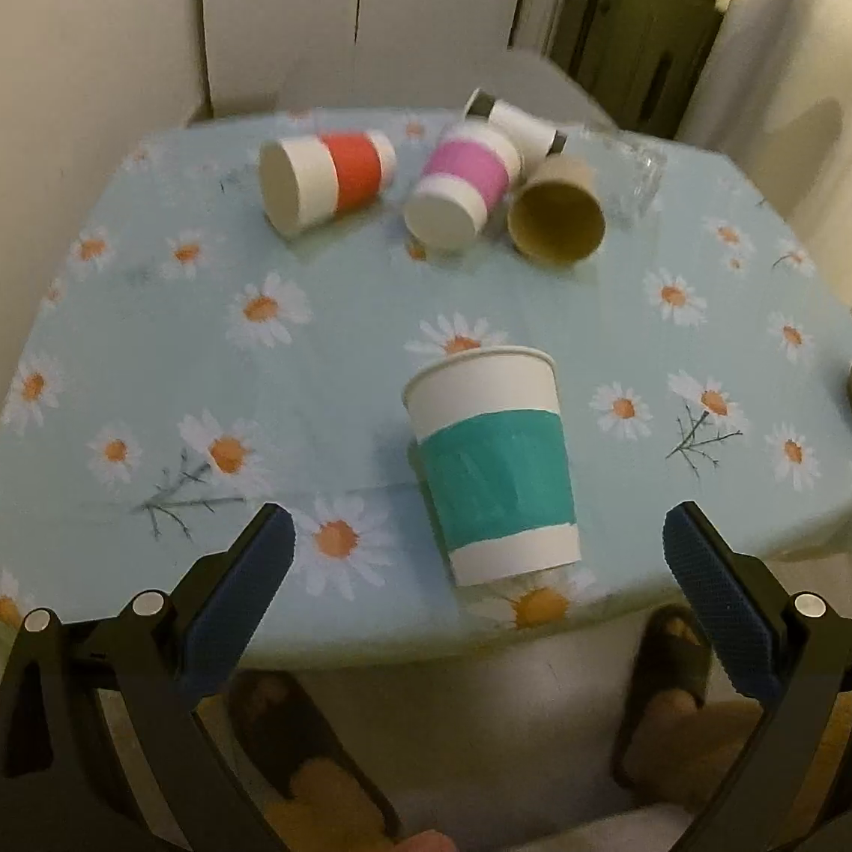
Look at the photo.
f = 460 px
If a fog effect that thickens with distance were added to this image, which of the brown cup at 556,221 or the teal-banded cup at 485,417 would stay more clearly visible?
Answer:
The teal-banded cup
If the brown cup at 556,221 and the teal-banded cup at 485,417 swapped places, would the brown cup at 556,221 look bigger to the camera afterward?
Answer:
Yes
Suppose the picture is drawn on a screen starting at its top row. Which shows up first, the brown cup at 556,221 or the teal-banded cup at 485,417?
Answer:
The brown cup
In a top-to-bottom list of what's in the photo, would the teal-banded cup at 485,417 be placed ahead of the brown cup at 556,221?
Answer:
No
